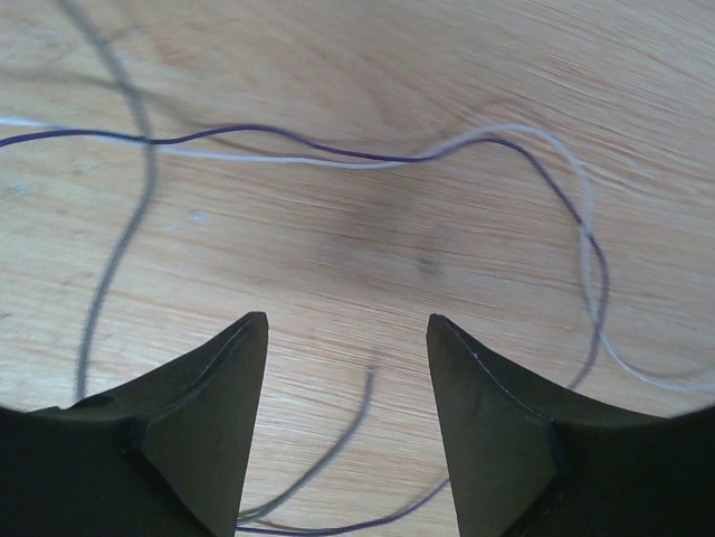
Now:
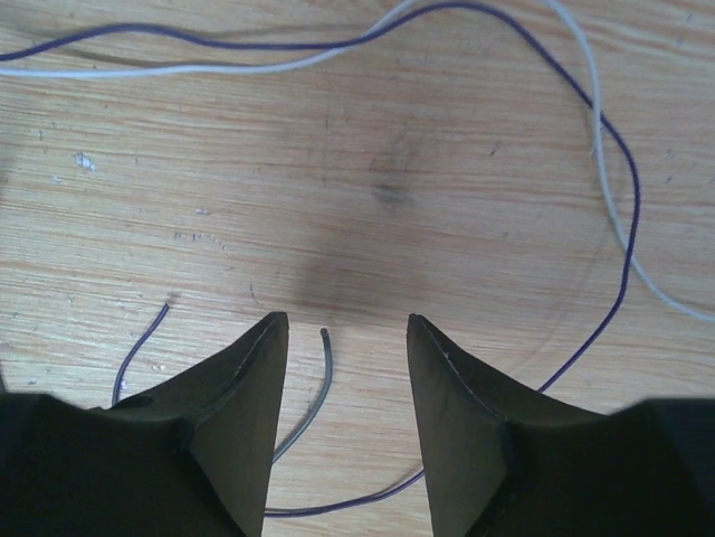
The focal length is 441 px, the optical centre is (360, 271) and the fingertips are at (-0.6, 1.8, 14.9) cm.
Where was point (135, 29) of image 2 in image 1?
[262, 130]
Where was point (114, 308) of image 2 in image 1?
[194, 338]
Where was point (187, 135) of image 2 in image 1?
[282, 207]
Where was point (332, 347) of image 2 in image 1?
[367, 385]
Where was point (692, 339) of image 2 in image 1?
[638, 398]
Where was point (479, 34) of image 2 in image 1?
[503, 160]
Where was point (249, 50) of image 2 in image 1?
[342, 154]
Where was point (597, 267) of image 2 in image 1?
[572, 336]
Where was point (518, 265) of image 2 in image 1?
[515, 330]
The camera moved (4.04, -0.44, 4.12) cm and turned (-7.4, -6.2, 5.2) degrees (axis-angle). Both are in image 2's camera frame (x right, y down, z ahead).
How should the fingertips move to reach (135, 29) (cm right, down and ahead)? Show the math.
Same point in image 1: (262, 130)
Lens distortion: small
Without the rotation = (262, 130) rotated by (7.4, 6.2, -5.2) degrees = (292, 76)
Parallax in x = 292 - 135 = 157 px
Pixels from centre = 292 - 360 = -68 px
Depth = (focal length * move right - pixels from centre * move ahead) / parallax = (441 * 4.04 - (-68) * 4.12) / 157 = (1781.64 - (-280.16)) / 157 = 2061.8 / 157 = 13.1 cm
Right of the camera: about -6.8 cm
Down from the camera: about -7.3 cm
Offset = (right, down, depth) - fingertips = (-6.8, -7.3, 13.1) - (-0.6, 1.8, 14.9) = (-6.2, -9.1, -1.8) cm
Between the fingers? no
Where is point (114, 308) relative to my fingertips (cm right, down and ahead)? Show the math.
Same point in image 1: (194, 338)
Lens distortion: small
Without the rotation = (194, 338) rotated by (7.4, 6.2, -5.2) degrees = (252, 291)
Parallax in x = 252 - 114 = 138 px
Pixels from centre = 252 - 360 = -108 px
Depth = (focal length * move right - pixels from centre * move ahead) / parallax = (441 * 4.04 - (-108) * 4.12) / 138 = (1781.64 - (-444.96)) / 138 = 2226.6 / 138 = 16.1 cm
Right of the camera = (x - centre x) * depth / focal length = (114 - 360) * 16.1 / 441 = -9.0 cm
Down from the camera = (y - centre y) * depth / focal length = (308 - 271) * 16.1 / 441 = 1.4 cm
Offset = (right, down, depth) - fingertips = (-9.0, 1.4, 16.1) - (-0.6, 1.8, 14.9) = (-8.4, -0.4, 1.2) cm
Between the fingers? no
